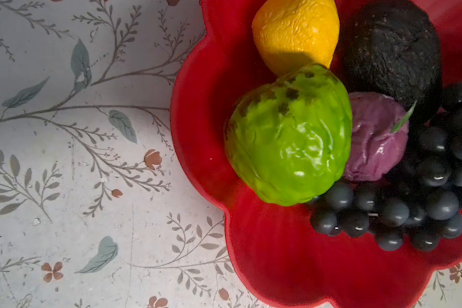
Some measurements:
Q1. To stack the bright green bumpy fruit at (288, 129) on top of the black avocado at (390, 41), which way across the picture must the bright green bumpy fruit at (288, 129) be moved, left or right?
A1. Right.

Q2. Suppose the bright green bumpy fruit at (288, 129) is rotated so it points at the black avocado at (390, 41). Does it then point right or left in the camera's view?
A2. Right.

